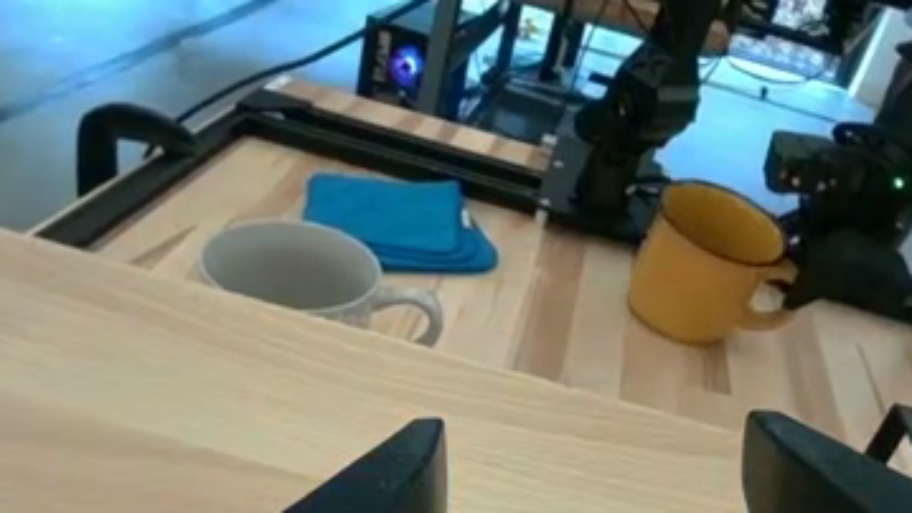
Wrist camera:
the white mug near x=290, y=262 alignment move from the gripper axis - 155 mm left, 95 mm down
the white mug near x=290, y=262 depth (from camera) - 523 mm
